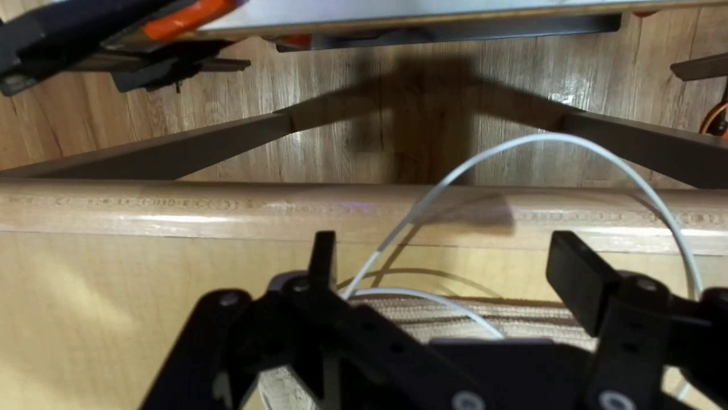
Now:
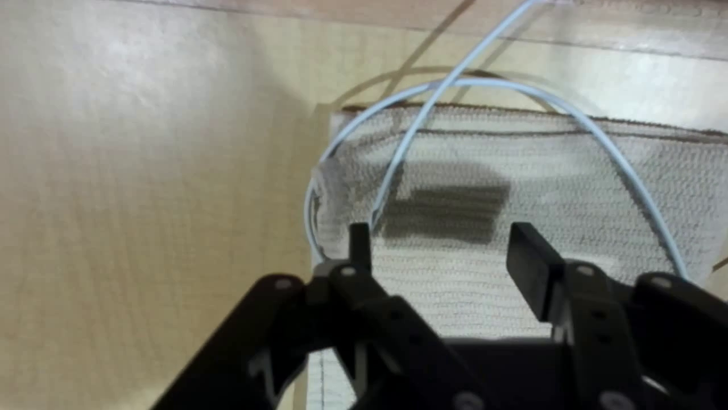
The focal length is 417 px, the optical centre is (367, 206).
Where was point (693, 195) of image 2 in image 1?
hidden
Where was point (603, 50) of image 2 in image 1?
[479, 249]
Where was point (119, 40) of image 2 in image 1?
[116, 261]
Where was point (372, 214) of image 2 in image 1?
hidden
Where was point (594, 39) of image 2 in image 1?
[470, 242]
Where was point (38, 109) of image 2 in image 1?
[62, 309]
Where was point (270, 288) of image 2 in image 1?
on the gripper
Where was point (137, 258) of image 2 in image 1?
out of view
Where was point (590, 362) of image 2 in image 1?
on the gripper
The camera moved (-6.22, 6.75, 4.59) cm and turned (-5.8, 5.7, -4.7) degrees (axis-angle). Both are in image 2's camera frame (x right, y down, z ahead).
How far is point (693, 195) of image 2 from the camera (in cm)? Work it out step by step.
Match in image 1: hidden, so can't triangulate
Depth by eye ≈ 17.9 cm
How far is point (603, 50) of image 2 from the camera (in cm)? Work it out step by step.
Match in image 1: (479, 249)
Lens distortion: small
Corrected for the turn = (479, 249) rotated by (5.8, -5.7, 4.7) degrees = (433, 213)
Disparity in x = 433 - 603 = -170 px
Pixels from centre = 433 - 367 = 66 px
Depth = (focal length · move right - pixels from centre · move ahead) / disparity = (417 · (-6.22) - 66 · 4.59) / (-170) = (-2593.74 - 302.94) / (-170) = -2896.68 / (-170) = 17.0 cm
